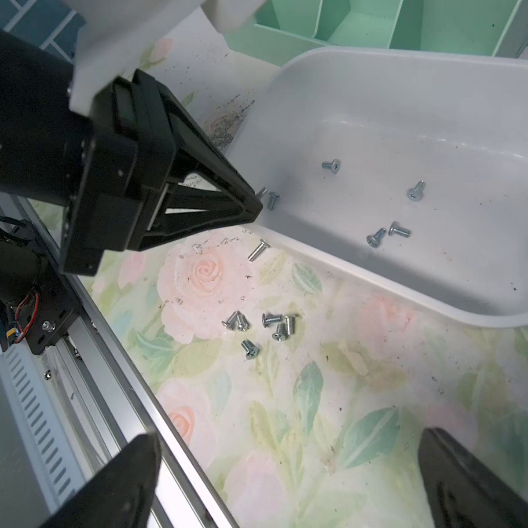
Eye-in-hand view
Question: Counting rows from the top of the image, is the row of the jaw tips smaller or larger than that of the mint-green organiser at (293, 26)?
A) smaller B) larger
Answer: B

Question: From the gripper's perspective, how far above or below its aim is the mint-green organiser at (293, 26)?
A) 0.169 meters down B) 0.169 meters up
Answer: B

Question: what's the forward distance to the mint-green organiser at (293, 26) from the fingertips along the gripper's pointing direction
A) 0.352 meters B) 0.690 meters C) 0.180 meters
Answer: A

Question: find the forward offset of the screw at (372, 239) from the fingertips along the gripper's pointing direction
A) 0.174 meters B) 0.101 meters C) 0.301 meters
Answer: A

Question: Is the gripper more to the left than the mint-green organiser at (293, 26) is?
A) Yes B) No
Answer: A

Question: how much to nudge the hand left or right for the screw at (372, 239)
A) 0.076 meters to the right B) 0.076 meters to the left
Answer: A

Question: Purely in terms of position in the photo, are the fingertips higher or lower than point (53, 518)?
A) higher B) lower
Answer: A

